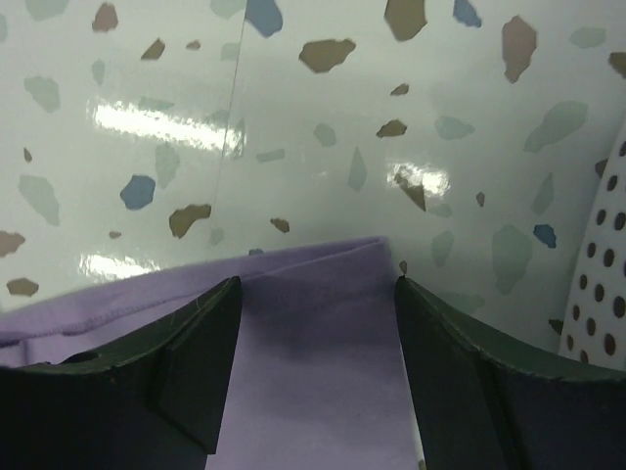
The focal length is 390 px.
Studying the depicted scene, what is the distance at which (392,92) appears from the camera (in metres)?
0.137

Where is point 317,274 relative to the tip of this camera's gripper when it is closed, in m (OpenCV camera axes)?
(0.000, -0.005, 0.003)

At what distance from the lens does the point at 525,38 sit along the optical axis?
0.429 feet

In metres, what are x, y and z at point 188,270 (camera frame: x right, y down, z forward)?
(-0.054, 0.012, 0.156)

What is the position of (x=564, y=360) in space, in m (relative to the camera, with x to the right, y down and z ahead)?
(0.046, 0.022, 0.071)

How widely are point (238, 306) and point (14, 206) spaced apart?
0.103 m

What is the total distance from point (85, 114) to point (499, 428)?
0.542 ft

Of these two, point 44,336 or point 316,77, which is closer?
point 316,77

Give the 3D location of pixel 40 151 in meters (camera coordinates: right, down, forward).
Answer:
(-0.110, -0.035, 0.149)

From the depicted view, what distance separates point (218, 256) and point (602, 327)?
132 millimetres

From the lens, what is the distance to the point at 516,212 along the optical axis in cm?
14.3

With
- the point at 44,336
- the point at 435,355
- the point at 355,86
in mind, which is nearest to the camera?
the point at 435,355

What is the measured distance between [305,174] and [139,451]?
10.2 cm

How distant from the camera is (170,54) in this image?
0.139m

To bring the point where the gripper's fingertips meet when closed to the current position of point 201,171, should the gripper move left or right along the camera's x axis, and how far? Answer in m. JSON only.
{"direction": "left", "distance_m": 0.044}

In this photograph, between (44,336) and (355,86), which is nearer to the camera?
(355,86)

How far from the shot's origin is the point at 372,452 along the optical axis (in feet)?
0.554

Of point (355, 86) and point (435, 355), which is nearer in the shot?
point (435, 355)

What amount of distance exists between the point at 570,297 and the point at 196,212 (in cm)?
14.3

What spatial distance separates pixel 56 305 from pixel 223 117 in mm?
109

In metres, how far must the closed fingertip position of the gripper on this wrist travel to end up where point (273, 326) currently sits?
0.027

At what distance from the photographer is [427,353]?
105mm

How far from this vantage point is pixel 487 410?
67 mm

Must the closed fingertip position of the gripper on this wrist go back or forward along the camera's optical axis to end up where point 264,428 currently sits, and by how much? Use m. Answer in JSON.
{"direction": "forward", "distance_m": 0.020}

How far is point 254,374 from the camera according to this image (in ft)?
0.538

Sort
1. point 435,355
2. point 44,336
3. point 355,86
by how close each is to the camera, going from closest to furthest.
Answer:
point 435,355 → point 355,86 → point 44,336

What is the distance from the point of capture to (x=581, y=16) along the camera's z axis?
0.421 ft
